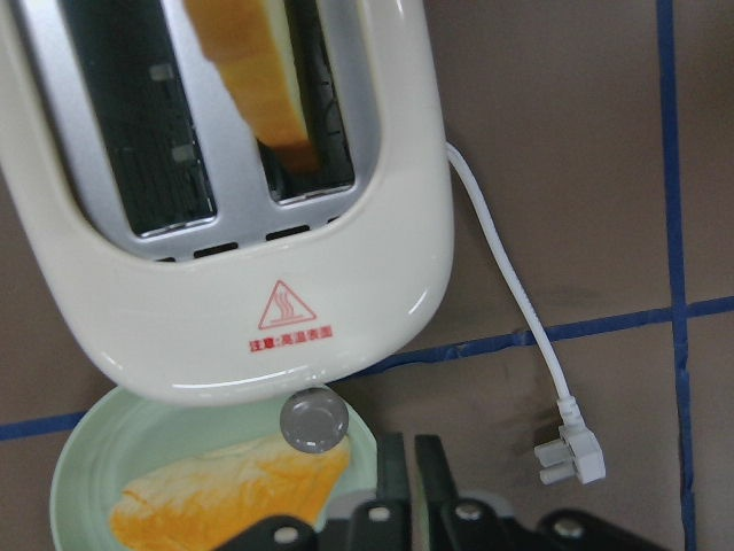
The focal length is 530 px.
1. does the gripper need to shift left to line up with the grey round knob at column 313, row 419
Yes
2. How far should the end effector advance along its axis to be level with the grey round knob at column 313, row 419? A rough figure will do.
3 cm
